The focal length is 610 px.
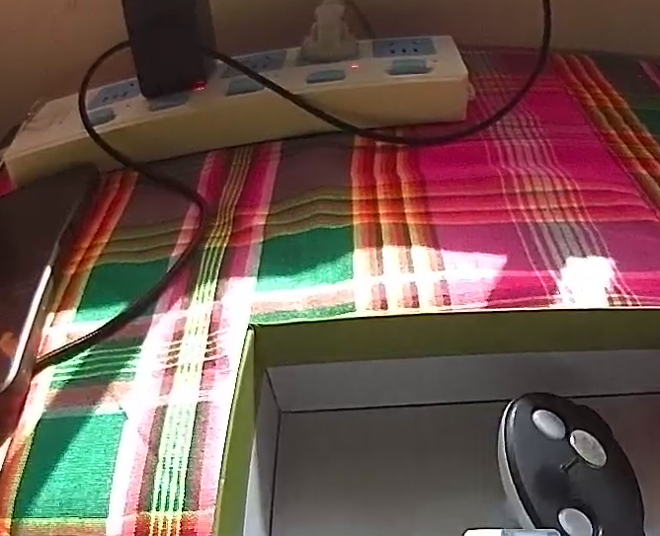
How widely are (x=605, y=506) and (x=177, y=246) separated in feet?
0.635

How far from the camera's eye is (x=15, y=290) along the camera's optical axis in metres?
0.225

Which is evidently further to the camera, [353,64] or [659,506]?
[353,64]

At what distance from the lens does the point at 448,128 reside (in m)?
0.301

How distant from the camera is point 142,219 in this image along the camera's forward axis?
274 millimetres

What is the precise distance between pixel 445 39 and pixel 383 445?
0.858 ft

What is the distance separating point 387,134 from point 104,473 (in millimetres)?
205

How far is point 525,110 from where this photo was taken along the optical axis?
0.314 meters

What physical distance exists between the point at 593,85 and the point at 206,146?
0.229 m

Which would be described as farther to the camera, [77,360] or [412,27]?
[412,27]

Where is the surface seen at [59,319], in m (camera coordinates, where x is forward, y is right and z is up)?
(0.225, -0.108, -0.014)

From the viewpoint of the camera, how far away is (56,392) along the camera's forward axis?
0.196 m

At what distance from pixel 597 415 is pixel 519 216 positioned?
114 mm

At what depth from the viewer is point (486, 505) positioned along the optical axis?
13.8 centimetres

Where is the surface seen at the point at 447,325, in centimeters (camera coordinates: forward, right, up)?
(14.5, 2.8, -1.4)

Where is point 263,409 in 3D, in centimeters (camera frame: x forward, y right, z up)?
(15.1, -1.7, -3.5)

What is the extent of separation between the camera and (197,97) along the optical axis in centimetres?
31.1

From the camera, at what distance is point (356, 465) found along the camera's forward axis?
0.502 feet

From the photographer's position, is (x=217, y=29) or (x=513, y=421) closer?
(x=513, y=421)

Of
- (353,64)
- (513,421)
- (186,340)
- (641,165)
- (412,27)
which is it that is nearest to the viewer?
(513,421)

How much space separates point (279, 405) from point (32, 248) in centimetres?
15.4

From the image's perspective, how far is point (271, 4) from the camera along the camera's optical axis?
15.23 inches

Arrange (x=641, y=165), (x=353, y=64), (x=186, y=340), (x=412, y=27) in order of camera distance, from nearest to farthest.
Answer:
(x=186, y=340) → (x=641, y=165) → (x=353, y=64) → (x=412, y=27)
